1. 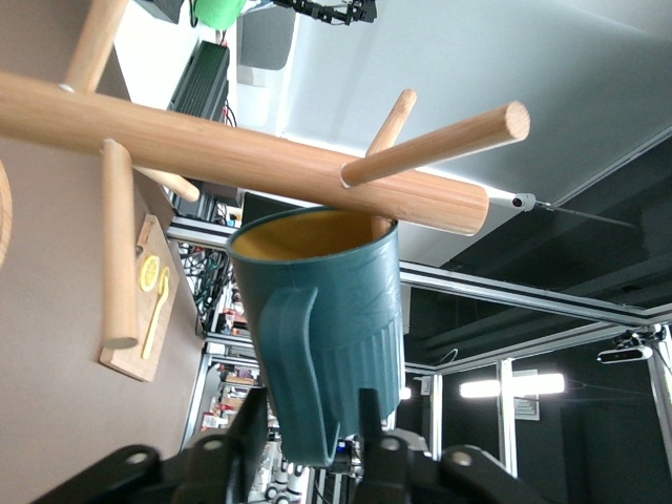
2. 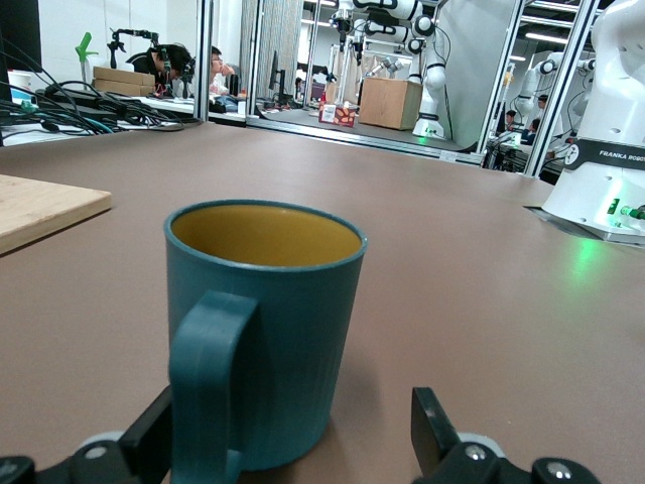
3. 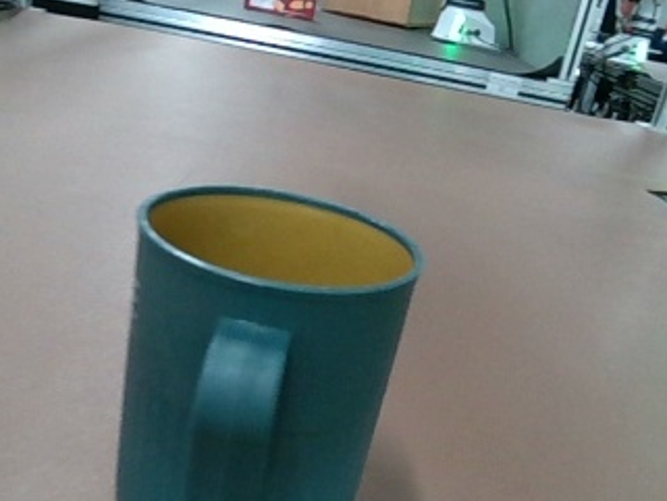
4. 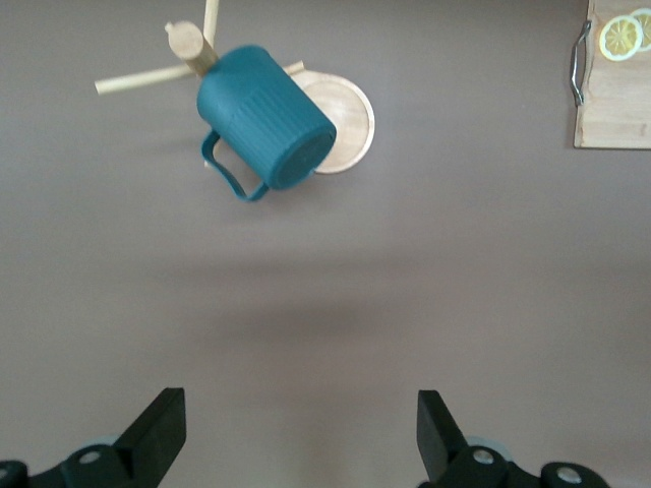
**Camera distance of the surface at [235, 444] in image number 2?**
~14.8 centimetres

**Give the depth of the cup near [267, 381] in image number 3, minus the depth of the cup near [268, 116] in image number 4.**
-14.4 centimetres

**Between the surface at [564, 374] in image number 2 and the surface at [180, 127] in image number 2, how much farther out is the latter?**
~89.0 centimetres

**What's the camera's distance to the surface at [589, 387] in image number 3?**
~40.6 centimetres

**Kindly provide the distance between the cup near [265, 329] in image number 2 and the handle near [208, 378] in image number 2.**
~2.8 centimetres

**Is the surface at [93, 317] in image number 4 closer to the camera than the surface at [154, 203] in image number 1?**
yes

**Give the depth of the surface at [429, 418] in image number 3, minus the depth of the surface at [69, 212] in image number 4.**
-22.5 centimetres

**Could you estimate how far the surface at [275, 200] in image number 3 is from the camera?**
~26.4 centimetres

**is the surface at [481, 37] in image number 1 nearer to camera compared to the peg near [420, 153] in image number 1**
no

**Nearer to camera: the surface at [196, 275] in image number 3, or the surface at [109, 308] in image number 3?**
the surface at [196, 275] in image number 3

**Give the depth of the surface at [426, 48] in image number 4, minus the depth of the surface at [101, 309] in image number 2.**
31.0 centimetres

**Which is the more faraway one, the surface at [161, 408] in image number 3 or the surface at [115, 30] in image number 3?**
the surface at [115, 30] in image number 3

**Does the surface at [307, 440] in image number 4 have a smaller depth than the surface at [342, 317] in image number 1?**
no

